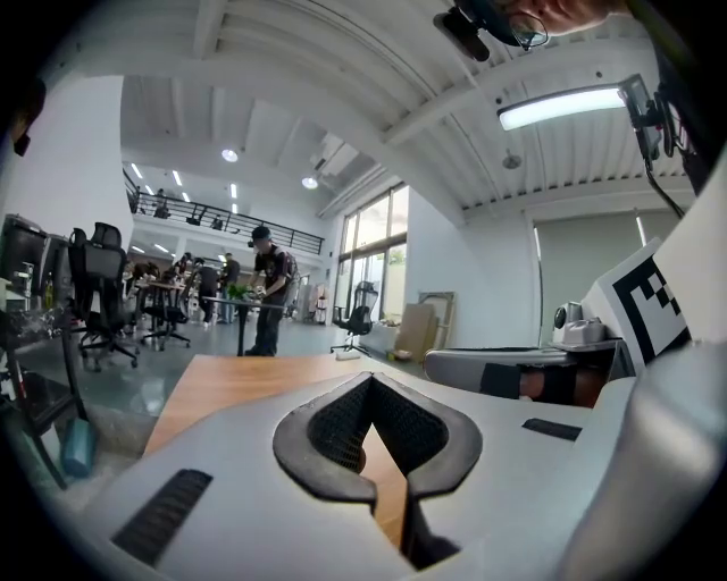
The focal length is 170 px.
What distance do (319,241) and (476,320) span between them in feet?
20.476

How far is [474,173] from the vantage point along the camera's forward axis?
5.840 feet

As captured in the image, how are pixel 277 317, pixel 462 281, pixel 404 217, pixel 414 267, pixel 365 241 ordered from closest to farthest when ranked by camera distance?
pixel 277 317 → pixel 462 281 → pixel 414 267 → pixel 404 217 → pixel 365 241

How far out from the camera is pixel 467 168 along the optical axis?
68.12 inches

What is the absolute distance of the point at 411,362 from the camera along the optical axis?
2664 mm

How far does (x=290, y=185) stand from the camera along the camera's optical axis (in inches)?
226.49

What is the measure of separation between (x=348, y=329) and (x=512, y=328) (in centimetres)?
245.8

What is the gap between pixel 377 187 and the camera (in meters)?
4.925

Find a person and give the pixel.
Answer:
[269,291]

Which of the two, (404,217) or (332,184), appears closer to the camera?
(404,217)

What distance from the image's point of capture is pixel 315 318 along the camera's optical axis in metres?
5.606

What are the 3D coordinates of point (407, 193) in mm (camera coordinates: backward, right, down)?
(-4355, 1132, -2677)

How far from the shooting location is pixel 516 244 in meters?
2.060

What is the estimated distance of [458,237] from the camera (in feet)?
9.223

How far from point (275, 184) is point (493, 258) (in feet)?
23.302

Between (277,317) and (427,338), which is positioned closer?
(277,317)

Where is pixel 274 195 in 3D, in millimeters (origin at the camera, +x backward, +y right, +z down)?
(-5621, -3513, -3581)

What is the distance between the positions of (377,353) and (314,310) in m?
3.278
